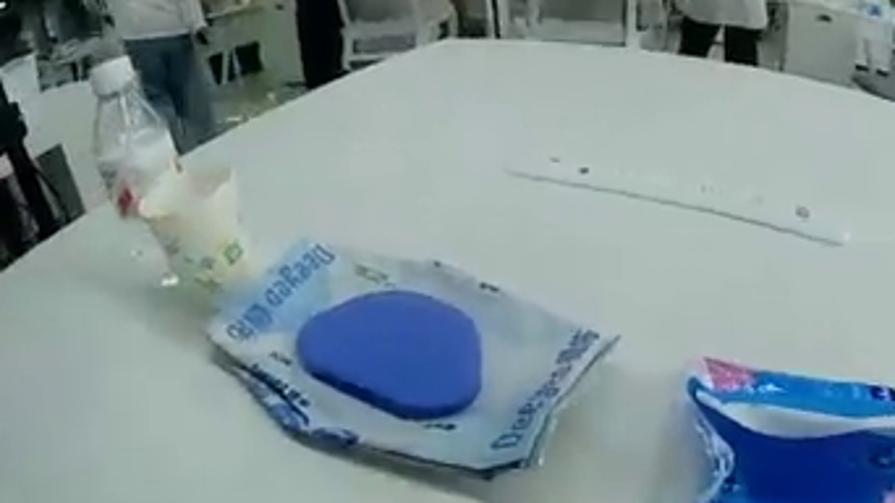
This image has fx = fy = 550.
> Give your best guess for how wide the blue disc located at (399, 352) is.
Just about 9.8 centimetres.
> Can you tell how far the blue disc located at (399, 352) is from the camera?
28.3 centimetres or so.
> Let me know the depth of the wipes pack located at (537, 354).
Approximately 27.3 centimetres.
